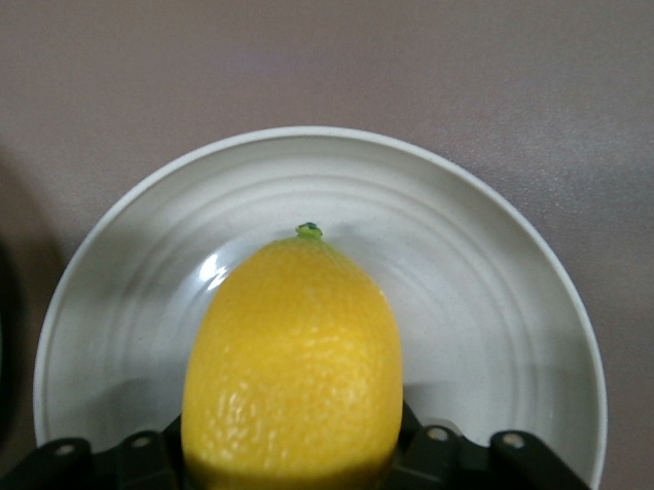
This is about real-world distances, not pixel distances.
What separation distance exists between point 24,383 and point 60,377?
1.46 inches

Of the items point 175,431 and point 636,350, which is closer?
point 175,431

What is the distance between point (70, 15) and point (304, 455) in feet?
0.604

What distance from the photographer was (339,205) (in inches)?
5.91

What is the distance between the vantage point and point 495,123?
155 millimetres

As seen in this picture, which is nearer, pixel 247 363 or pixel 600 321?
pixel 247 363

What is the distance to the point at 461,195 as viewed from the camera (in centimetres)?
14.0

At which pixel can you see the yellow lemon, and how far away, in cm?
(296, 357), 10.2 cm

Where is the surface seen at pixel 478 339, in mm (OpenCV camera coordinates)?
(58, 36, 152)

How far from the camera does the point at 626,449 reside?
0.157m

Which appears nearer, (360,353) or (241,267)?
(360,353)

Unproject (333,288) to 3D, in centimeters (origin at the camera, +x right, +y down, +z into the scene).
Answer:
(0.2, 1.3, 11.6)

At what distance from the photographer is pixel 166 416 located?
15.9 centimetres

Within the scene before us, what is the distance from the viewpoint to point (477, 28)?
153 mm

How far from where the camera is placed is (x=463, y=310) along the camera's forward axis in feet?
0.499

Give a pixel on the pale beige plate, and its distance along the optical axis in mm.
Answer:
[492, 306], 149 mm

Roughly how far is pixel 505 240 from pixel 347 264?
5.9 centimetres

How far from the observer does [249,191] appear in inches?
5.79

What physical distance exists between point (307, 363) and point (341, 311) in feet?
0.058
